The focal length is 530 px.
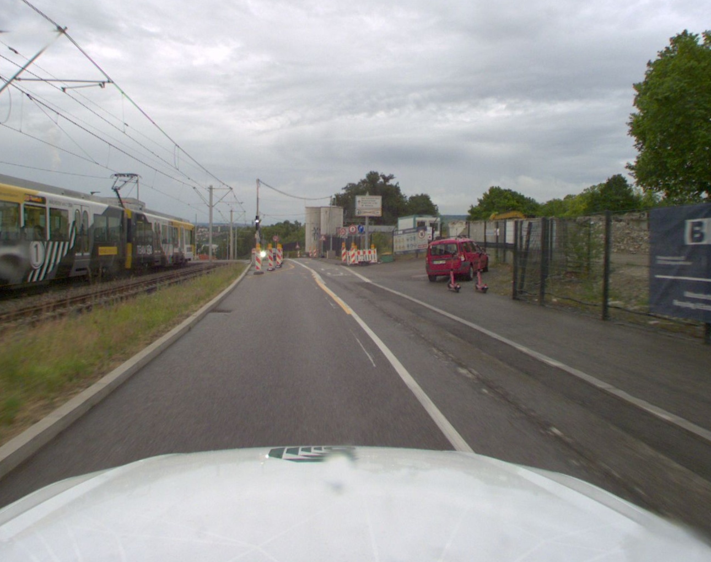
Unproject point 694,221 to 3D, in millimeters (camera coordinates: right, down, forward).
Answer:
(5062, -914, 8570)

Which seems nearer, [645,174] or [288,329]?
[288,329]

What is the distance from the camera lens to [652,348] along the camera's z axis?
322 inches

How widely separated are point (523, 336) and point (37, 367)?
23.2ft

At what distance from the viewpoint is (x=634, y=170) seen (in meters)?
59.8

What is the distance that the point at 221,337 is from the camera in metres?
9.02

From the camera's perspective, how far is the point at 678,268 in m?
8.91

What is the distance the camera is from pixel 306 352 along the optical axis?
7829mm

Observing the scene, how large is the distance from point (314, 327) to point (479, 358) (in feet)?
12.0

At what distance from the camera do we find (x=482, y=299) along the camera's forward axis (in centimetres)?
1506

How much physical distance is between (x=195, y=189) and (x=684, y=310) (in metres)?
46.5

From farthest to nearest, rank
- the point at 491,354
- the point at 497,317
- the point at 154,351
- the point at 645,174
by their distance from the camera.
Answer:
the point at 645,174 → the point at 497,317 → the point at 491,354 → the point at 154,351

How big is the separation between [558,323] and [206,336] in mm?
6512

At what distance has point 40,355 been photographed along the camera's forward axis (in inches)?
239

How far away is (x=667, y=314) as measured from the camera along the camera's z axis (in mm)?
9180

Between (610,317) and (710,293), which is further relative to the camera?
(610,317)

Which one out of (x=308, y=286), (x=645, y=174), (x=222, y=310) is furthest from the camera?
(x=645, y=174)

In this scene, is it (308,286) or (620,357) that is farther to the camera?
(308,286)

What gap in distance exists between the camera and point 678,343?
28.2 ft

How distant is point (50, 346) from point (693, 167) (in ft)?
212

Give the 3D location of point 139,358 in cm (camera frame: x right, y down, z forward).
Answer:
(-281, 98, 675)

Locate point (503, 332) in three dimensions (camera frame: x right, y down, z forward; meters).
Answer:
(2.50, 0.84, 9.59)

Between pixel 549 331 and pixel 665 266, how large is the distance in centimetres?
206
